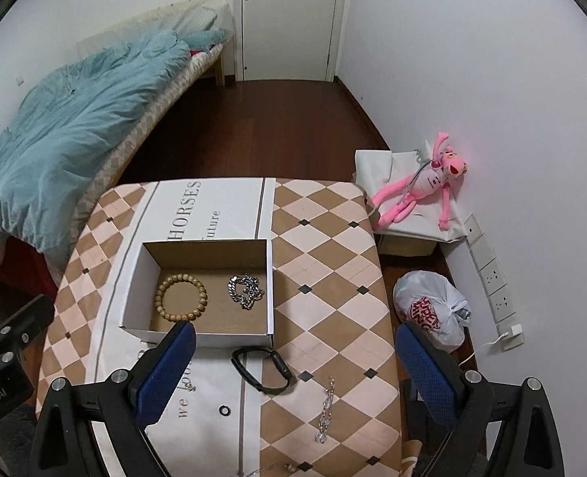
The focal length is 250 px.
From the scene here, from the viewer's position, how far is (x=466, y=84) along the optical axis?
22.44 inches

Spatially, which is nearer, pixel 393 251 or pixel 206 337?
pixel 206 337

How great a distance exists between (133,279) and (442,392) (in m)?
0.322

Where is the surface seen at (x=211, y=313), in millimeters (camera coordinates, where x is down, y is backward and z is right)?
(100, -313, -111)

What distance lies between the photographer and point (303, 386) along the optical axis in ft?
0.868

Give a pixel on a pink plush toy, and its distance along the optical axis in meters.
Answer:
(423,183), 0.769 meters

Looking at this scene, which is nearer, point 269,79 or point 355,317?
point 355,317

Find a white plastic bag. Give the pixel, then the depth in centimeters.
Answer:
(431, 305), 60.4 centimeters

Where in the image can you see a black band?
(263, 368)

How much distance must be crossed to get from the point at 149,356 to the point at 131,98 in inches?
33.42

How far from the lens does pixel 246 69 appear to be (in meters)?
1.934

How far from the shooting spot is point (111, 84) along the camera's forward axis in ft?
1.981

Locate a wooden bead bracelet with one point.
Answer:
(181, 298)

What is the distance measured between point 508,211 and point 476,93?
391 millimetres

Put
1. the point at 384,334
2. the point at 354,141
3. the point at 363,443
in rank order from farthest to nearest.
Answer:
the point at 354,141, the point at 384,334, the point at 363,443

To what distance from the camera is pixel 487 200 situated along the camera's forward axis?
0.587m

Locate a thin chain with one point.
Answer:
[257, 473]

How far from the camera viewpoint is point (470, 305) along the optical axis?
66.0 cm

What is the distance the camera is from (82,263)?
0.339 metres

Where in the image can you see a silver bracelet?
(326, 411)

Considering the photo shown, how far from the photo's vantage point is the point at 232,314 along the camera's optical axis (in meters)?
0.315

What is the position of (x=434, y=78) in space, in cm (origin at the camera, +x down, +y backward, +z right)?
(-65.0, -73.0, 55.9)

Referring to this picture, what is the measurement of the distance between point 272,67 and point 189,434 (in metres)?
2.535
